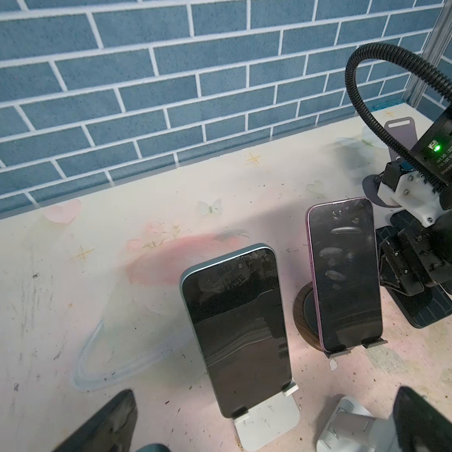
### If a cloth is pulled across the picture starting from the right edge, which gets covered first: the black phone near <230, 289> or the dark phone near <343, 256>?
the dark phone

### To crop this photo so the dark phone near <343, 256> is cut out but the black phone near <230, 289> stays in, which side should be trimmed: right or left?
right

